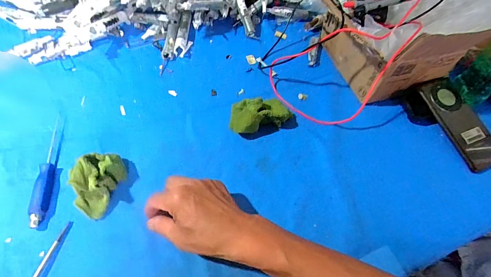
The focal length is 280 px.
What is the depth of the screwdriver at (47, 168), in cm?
41.1
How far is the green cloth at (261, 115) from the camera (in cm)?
46.2
